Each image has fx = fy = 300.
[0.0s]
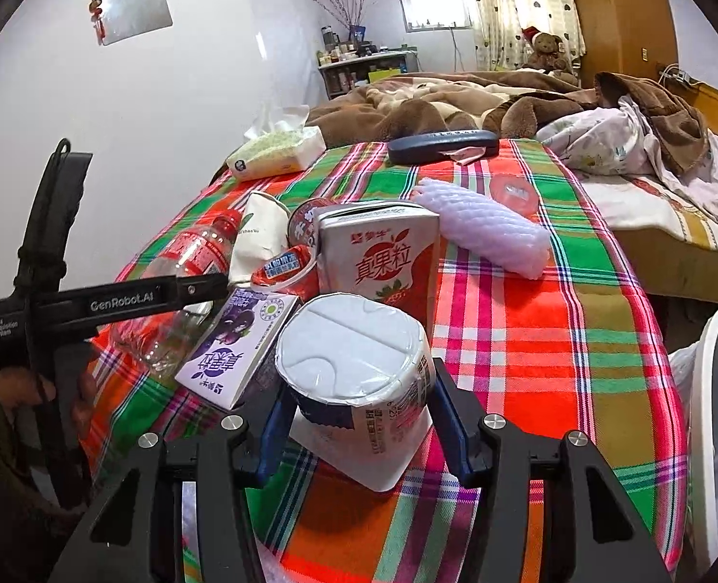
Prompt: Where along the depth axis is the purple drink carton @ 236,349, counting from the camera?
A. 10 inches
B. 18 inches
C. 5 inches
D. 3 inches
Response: C.

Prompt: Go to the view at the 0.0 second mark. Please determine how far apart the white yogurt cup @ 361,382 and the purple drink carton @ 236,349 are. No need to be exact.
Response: 3 inches

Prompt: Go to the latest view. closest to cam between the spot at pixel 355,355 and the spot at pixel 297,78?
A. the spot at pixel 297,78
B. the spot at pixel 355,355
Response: B.

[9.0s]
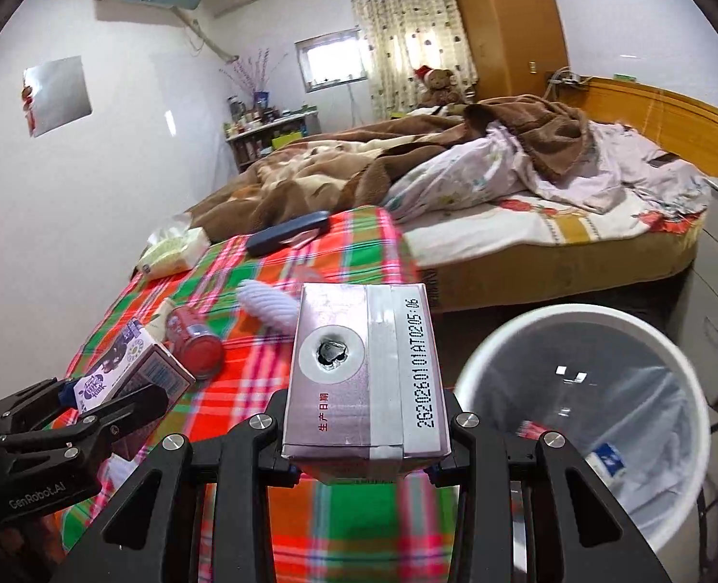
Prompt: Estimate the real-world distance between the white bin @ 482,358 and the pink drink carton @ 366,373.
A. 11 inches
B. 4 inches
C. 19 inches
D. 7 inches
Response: D.

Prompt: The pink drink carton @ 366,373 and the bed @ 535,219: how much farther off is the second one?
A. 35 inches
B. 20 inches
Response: B.

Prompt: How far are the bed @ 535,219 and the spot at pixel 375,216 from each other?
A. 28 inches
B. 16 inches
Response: B.

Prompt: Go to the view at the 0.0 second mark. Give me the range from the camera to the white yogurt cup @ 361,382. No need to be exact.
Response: 3 inches

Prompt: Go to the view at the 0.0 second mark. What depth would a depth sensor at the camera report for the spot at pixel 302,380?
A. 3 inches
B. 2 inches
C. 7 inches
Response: A.

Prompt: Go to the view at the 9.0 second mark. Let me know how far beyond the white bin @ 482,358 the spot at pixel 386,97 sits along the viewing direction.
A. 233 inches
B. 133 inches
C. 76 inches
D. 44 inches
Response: C.

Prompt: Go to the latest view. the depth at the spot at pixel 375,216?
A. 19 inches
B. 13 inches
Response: A.

